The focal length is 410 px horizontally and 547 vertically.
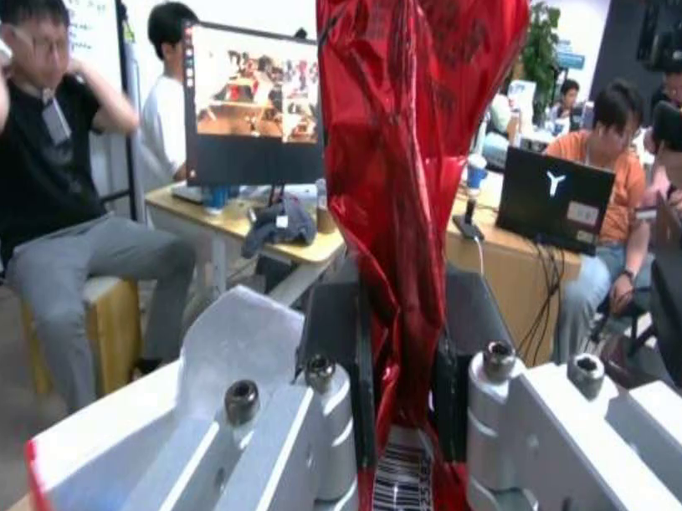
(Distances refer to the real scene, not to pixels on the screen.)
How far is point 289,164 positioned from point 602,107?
53.38 inches

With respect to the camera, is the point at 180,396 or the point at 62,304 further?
the point at 62,304

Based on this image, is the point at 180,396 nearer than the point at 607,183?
Yes

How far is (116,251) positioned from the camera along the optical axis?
5.127ft

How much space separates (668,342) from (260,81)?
1.629 meters

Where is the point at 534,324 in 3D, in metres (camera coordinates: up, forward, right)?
(-0.189, 1.464, 0.710)

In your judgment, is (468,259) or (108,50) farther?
(108,50)

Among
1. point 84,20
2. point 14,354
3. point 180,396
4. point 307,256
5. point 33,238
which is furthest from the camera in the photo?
point 84,20

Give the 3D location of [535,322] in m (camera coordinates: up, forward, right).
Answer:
(-0.184, 1.462, 0.716)

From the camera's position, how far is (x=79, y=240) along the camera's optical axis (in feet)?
4.943

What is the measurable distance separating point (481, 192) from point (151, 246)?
140.3cm

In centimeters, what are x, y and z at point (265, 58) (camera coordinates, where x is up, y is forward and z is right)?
(45.0, 123.1, -22.7)

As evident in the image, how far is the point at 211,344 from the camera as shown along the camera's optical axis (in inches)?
13.11

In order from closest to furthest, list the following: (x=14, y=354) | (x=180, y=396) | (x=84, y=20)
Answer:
(x=180, y=396) < (x=14, y=354) < (x=84, y=20)

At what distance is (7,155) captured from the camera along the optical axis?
1.366 m

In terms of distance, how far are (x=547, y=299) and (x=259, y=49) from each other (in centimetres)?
116.1

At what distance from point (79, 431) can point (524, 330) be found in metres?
1.497

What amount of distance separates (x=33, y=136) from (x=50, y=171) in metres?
0.096

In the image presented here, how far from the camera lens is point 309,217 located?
125.7 centimetres

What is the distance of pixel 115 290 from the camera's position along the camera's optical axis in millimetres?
1562

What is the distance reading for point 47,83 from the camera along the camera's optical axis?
138.4 centimetres

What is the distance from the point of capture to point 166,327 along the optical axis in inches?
66.31

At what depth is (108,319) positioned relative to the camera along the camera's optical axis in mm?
1548
